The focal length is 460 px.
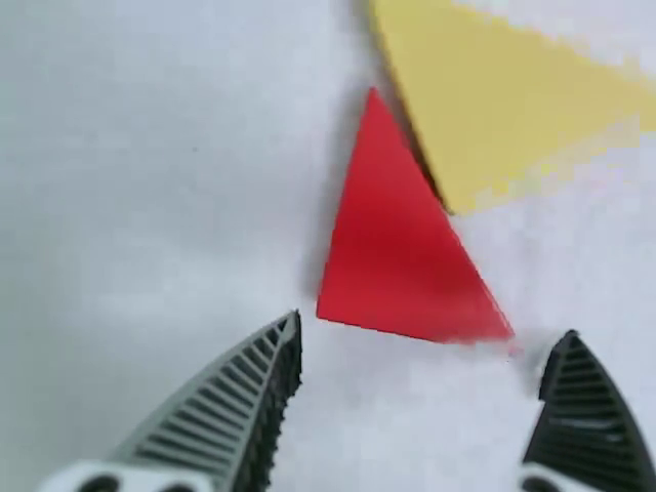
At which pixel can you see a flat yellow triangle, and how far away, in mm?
(492, 113), 113 mm

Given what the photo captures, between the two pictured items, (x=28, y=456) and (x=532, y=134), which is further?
(x=28, y=456)

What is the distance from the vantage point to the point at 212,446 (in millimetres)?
85

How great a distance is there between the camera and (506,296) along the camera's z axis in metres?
0.139

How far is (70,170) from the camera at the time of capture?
12.7 centimetres

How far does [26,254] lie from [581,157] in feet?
0.511

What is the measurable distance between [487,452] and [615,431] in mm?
88

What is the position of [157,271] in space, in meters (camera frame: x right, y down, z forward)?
(-0.048, 0.009, 0.140)

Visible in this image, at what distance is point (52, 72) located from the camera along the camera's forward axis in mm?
118

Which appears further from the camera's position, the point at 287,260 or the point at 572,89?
the point at 287,260

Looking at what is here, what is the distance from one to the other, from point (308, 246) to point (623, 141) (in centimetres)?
8.6

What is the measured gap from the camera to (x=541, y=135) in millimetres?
115

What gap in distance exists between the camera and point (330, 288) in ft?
0.414

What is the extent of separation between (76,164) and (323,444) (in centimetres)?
12.3

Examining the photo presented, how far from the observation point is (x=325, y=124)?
0.120m

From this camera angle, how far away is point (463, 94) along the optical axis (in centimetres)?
11.1

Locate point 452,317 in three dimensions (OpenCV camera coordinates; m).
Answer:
(0.036, 0.021, 0.124)

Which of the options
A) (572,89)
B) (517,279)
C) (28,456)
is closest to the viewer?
(572,89)
